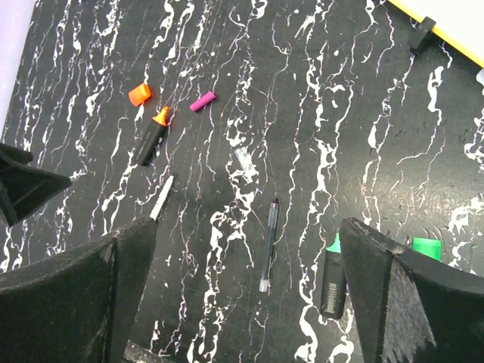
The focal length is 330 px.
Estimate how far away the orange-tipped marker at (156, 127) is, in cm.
50.8
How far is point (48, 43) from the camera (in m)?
0.672
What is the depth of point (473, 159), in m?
0.337
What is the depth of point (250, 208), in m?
0.431
